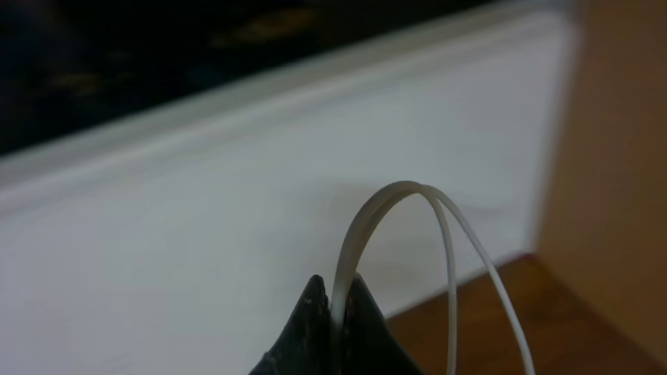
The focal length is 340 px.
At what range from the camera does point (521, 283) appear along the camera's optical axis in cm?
52.6

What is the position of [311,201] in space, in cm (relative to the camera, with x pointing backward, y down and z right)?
(-34.1, 1.6, -1.9)

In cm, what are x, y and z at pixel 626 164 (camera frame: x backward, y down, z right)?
(-37.1, -2.4, 32.9)

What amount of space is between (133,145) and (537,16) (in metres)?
0.41

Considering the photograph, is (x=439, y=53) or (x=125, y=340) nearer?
(x=439, y=53)

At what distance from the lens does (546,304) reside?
492mm

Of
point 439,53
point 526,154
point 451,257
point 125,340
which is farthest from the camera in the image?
point 451,257

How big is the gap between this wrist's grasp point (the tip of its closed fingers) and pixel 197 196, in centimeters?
23.5

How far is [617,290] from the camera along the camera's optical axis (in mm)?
445

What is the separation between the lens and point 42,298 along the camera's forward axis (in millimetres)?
298

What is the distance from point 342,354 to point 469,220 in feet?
1.34

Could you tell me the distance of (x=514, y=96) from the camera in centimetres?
35.6

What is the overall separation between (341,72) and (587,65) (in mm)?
282

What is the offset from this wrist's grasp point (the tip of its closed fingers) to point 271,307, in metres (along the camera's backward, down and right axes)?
(-0.310, 0.111, -0.070)

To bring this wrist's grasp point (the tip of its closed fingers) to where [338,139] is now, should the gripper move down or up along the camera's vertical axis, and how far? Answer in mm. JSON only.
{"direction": "up", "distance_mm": 78}

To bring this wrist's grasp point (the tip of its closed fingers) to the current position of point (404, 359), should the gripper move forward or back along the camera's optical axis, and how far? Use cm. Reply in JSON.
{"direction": "back", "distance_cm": 3.4}

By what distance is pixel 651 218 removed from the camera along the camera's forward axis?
36.6cm

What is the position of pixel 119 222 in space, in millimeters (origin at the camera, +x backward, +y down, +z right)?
(-286, 31, -179)

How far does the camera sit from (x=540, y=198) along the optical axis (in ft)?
1.54

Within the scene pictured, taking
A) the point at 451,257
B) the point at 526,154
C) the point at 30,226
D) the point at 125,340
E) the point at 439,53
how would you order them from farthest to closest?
the point at 451,257
the point at 526,154
the point at 125,340
the point at 439,53
the point at 30,226

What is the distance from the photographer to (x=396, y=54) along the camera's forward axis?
12.94 inches

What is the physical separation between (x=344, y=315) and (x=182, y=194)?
249mm

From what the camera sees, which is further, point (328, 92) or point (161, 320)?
point (161, 320)

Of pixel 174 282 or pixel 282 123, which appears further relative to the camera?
pixel 174 282

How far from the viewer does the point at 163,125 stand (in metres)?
0.30

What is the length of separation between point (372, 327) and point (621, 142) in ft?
1.43

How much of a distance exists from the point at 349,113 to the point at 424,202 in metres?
0.16
